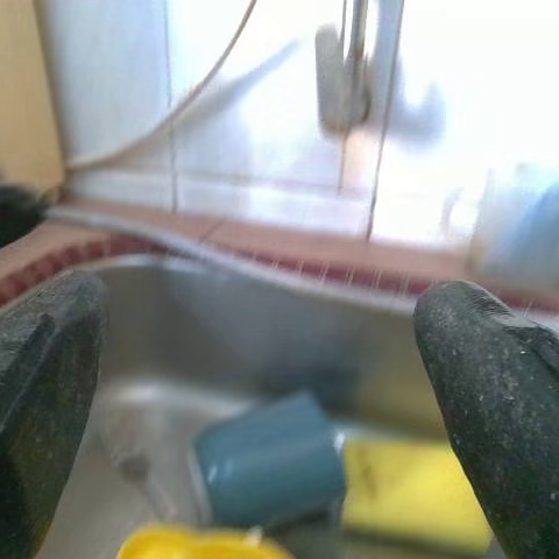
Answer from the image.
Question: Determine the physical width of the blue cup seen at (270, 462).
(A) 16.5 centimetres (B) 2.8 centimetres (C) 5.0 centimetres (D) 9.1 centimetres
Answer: D

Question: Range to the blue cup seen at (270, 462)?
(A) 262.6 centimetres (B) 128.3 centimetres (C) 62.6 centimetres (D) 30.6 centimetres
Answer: D

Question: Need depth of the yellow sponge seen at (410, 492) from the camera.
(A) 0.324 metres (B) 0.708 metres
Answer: A

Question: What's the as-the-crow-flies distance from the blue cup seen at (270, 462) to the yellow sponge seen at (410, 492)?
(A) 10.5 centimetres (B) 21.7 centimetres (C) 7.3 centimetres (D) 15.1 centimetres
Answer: A

